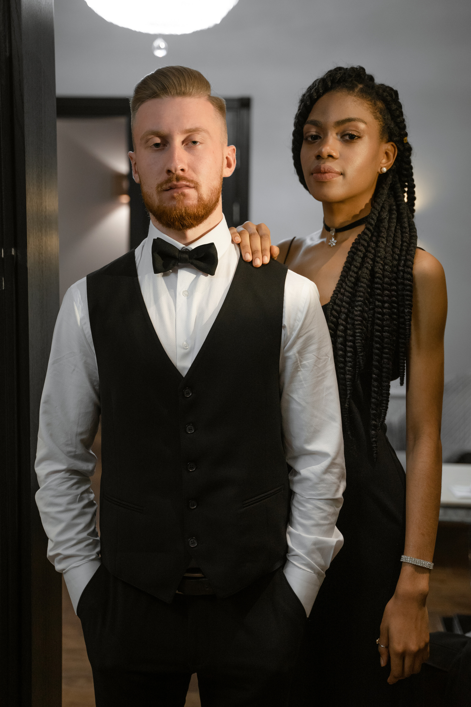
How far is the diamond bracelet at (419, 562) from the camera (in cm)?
184.0
